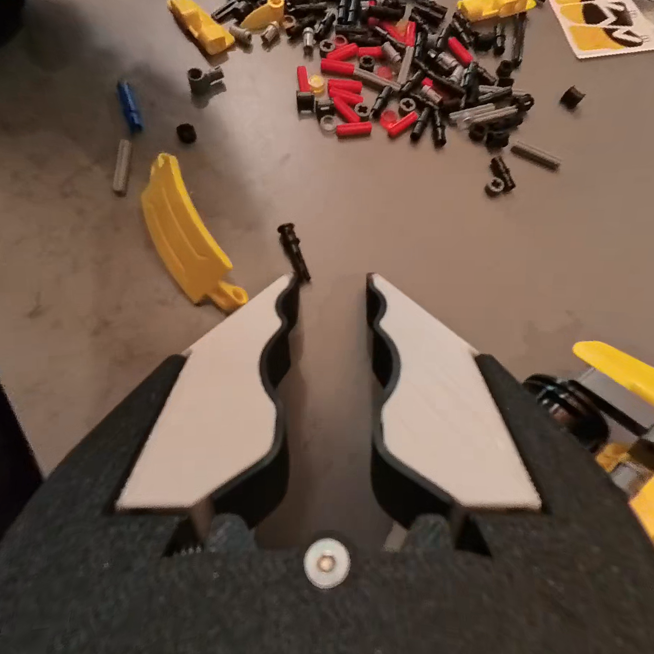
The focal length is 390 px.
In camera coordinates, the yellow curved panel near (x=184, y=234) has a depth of 141 millimetres.
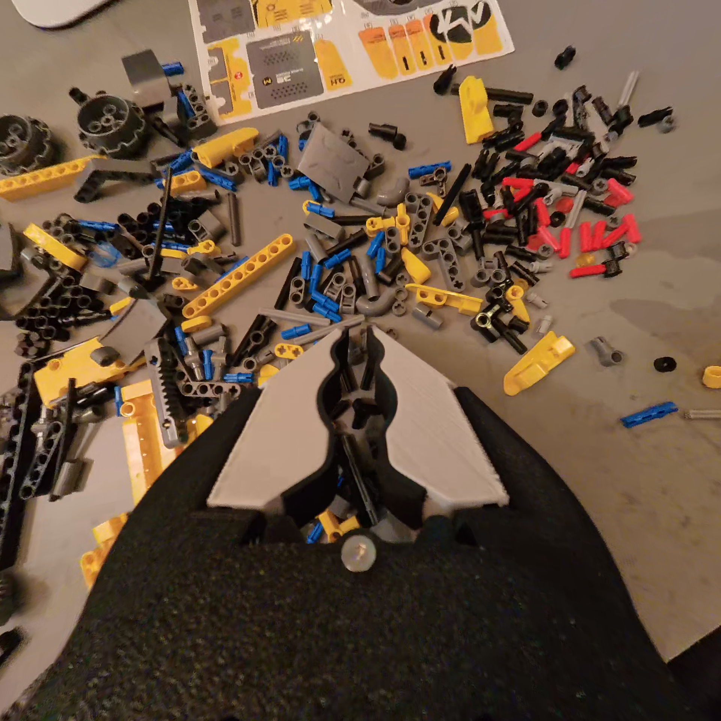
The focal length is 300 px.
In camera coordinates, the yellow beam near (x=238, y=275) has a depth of 166 millimetres.
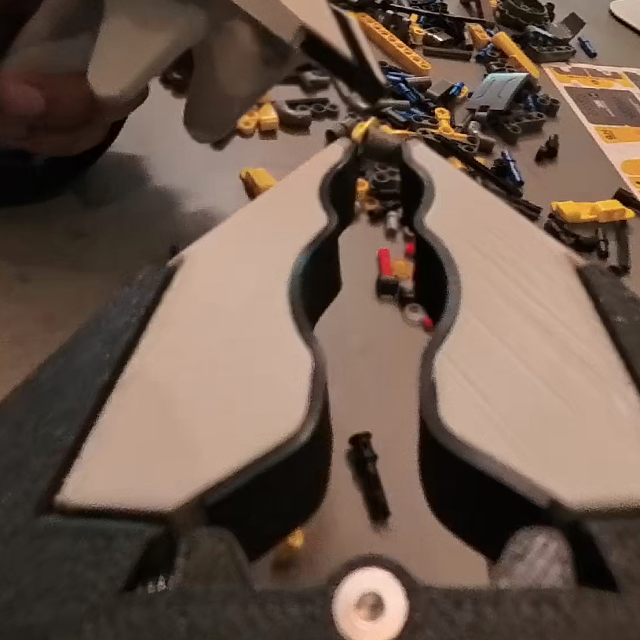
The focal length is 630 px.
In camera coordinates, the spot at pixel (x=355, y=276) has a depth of 245 millimetres.
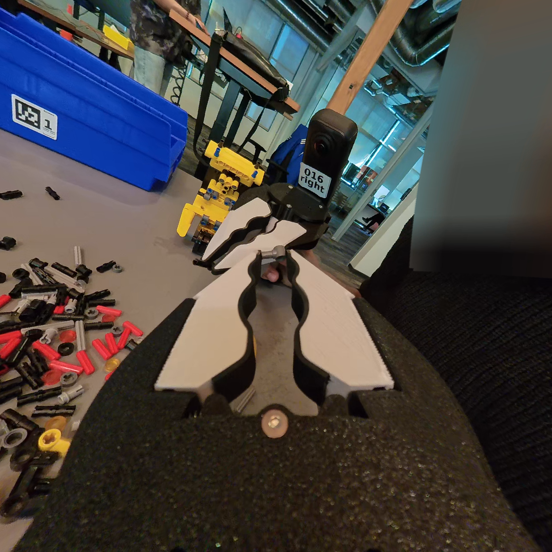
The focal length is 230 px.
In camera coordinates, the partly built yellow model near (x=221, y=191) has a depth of 292 millimetres.
